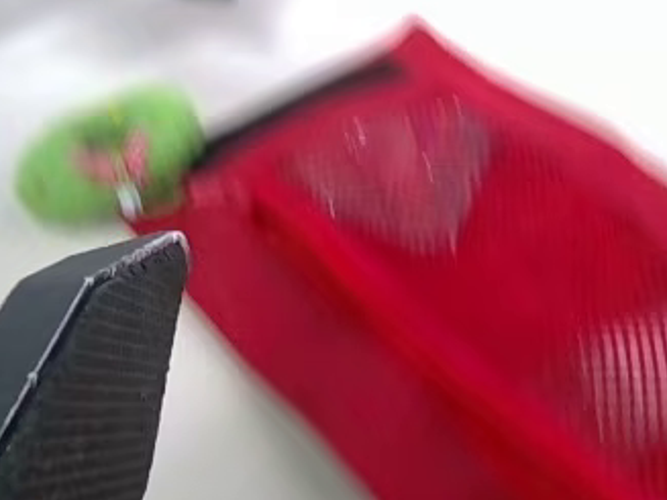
Prompt: I want to know how far the surface at x=131, y=474 is from the surface at x=125, y=462. I need it in inches. Leave out the unit.
Response: 0.1

Prompt: Seen from the camera, which is farther off, the surface at x=125, y=462 or the surface at x=239, y=52?
Response: surface at x=239, y=52

Prompt: I'd like the distance from the camera to the surface at x=372, y=431. I need it in inches. Leave out the unit.
Response: 9.8

Prompt: The surface at x=239, y=52 and the surface at x=594, y=264: distance (inches)? Leave out the unit.
Response: 8.1

Prompt: Quick check: how far is the surface at x=523, y=111 from the surface at x=372, y=431 (inches)? Leave out the unit.
Response: 6.6

Prompt: Which has more distance from the camera: the surface at x=594, y=264 or the surface at x=523, y=111?
Response: surface at x=523, y=111

Prompt: Work out which of the surface at x=498, y=145 and the surface at x=131, y=474 is closer to the camera.
Response: surface at x=131, y=474

